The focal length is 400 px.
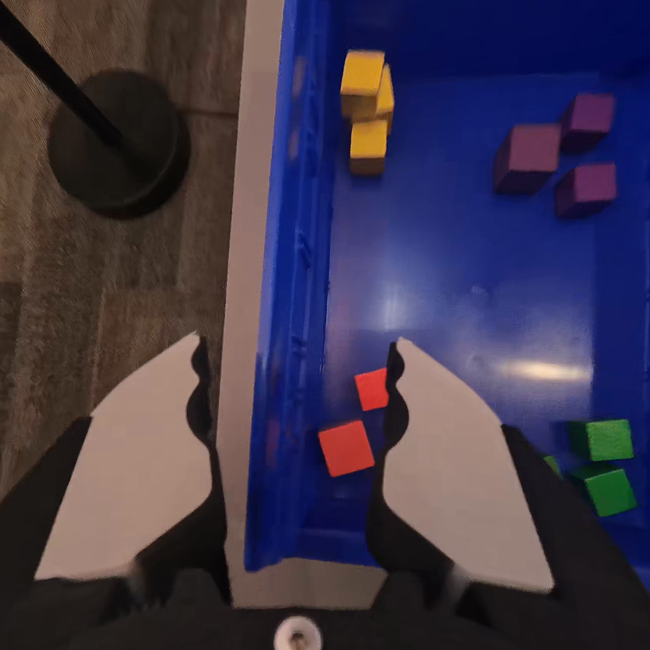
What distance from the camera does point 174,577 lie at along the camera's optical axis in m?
0.061

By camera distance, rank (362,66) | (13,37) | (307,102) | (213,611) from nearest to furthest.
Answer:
(213,611) → (307,102) → (362,66) → (13,37)

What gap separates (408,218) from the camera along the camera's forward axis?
0.259 meters

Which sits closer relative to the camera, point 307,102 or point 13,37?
point 307,102

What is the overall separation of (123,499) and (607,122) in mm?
288

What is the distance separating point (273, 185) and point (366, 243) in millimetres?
108

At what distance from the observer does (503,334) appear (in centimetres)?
24.1

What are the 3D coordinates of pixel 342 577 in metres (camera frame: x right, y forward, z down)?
(0.010, 0.224, 0.154)

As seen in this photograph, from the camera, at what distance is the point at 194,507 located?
6.5 centimetres

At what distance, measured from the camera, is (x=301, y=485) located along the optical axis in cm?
19.5

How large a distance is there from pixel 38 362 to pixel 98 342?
0.621 ft

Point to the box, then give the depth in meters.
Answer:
[469,307], 0.246 meters

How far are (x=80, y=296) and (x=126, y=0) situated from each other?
0.867 m

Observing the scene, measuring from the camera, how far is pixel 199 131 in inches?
44.88

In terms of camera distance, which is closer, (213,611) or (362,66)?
(213,611)

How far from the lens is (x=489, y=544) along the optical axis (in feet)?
0.207

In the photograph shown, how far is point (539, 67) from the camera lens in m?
0.263

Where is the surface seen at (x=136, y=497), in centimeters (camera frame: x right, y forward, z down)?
(-3.4, 6.6, 3.1)
